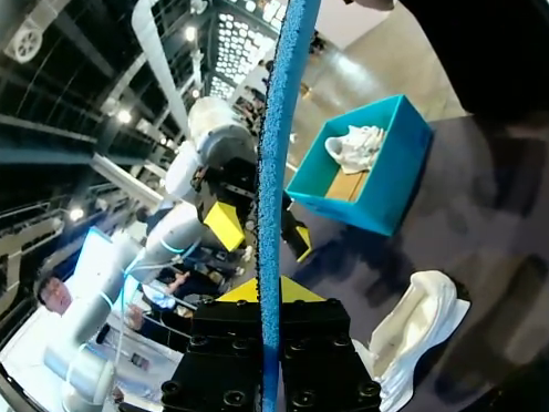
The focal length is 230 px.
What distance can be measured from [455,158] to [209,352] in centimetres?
54.0

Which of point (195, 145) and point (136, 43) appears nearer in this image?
point (195, 145)

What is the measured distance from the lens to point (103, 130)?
16.743ft

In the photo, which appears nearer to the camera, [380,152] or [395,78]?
[380,152]

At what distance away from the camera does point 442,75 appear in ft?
4.945

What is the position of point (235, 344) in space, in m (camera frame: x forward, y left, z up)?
(0.069, 0.013, -0.048)

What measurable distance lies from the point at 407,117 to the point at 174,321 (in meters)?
3.759

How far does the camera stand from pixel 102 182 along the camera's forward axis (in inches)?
232.51

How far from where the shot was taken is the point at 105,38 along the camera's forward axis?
10.048ft

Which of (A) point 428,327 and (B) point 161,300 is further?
(B) point 161,300

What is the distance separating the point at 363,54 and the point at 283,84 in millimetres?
4848

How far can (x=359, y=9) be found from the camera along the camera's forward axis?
3.548 metres

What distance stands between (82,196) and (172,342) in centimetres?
562.3

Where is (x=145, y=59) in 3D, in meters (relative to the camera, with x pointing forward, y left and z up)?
(4.757, 3.576, 3.984)

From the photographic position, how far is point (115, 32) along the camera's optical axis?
125.68 inches

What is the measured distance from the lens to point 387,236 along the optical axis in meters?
0.472

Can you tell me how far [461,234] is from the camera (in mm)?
312

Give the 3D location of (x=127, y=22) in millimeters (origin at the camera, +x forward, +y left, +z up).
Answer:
(3254, 3373, 4111)

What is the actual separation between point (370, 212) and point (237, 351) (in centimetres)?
41.2

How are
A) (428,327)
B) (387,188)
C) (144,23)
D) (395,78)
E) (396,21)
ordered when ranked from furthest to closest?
(144,23) → (396,21) → (395,78) → (387,188) → (428,327)

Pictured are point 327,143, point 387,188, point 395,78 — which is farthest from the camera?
point 395,78

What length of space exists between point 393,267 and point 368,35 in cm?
558.3

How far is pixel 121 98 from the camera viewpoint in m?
4.977
